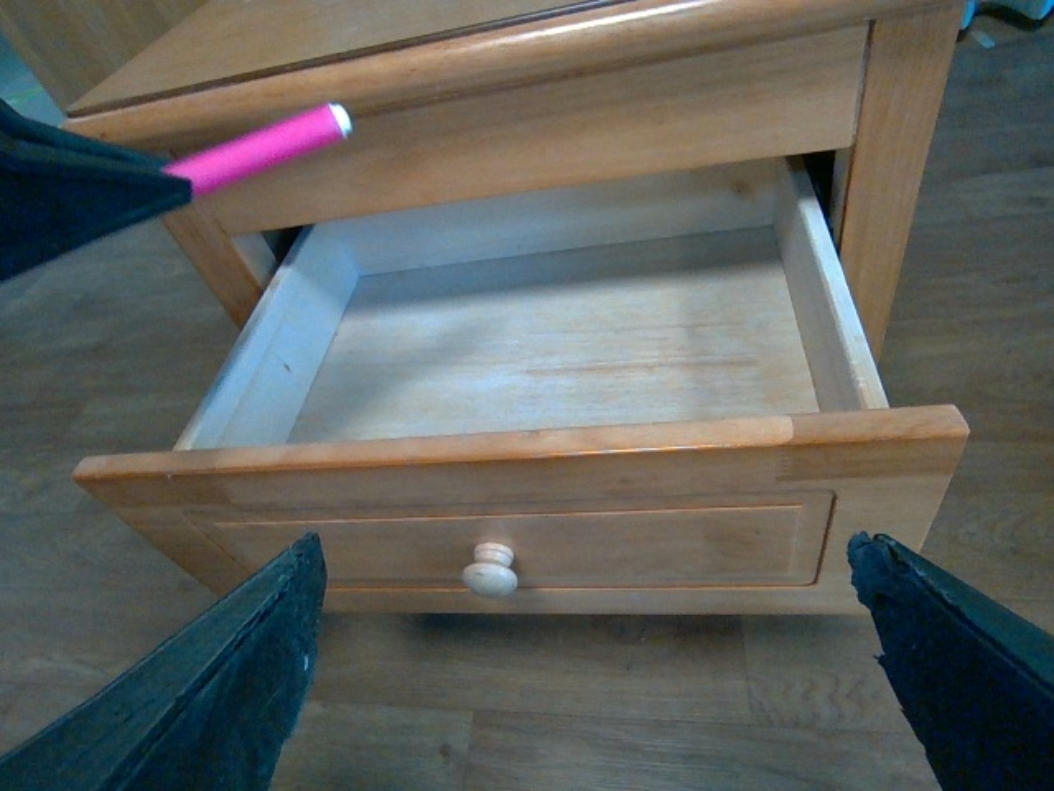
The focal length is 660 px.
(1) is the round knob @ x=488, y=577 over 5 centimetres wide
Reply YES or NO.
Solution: NO
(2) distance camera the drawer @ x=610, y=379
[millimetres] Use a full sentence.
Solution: The camera sees the drawer @ x=610, y=379 at a depth of 411 millimetres.
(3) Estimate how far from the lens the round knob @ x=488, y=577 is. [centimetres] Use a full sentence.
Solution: The distance from the camera to the round knob @ x=488, y=577 is 29.0 centimetres.
